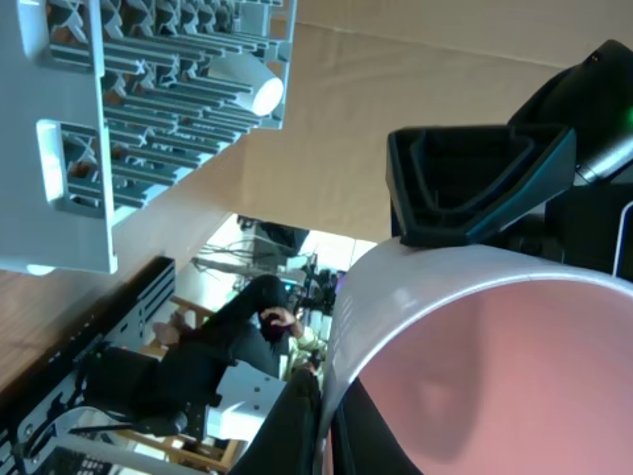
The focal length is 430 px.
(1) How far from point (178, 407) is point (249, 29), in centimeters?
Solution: approx. 53.4 cm
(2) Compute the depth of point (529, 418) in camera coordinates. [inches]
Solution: approx. 4.7 in
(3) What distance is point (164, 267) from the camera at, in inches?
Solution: approx. 23.7 in
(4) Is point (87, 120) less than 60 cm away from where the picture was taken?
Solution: yes
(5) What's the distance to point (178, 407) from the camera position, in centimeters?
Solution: approx. 41.1 cm
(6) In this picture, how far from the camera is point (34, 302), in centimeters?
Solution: approx. 38.2 cm
